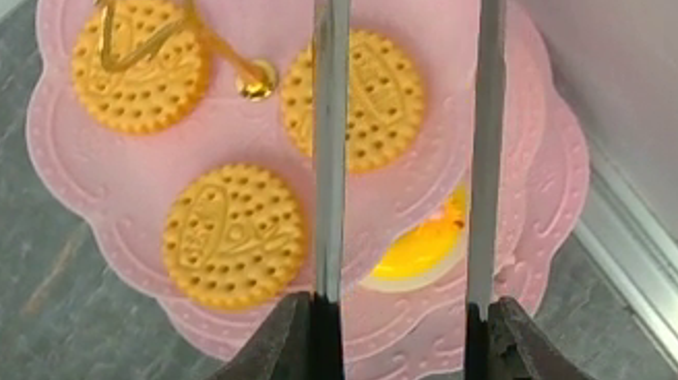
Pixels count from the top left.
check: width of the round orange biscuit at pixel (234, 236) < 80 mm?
yes
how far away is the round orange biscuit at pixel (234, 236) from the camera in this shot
0.259 m
